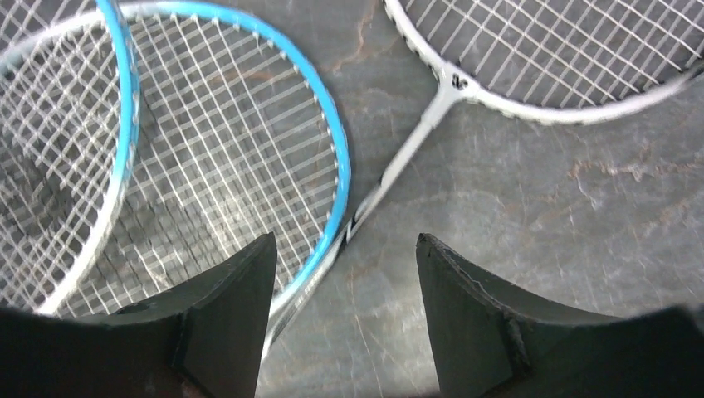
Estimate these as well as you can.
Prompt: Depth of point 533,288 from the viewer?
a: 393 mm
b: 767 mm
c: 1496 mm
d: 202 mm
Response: d

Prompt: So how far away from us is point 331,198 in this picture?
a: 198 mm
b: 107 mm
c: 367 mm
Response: a

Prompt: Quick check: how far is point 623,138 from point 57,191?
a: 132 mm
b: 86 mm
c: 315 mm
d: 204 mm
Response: c

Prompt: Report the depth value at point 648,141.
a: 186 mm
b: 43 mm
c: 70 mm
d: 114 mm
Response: a

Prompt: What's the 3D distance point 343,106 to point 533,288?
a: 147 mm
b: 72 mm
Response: a

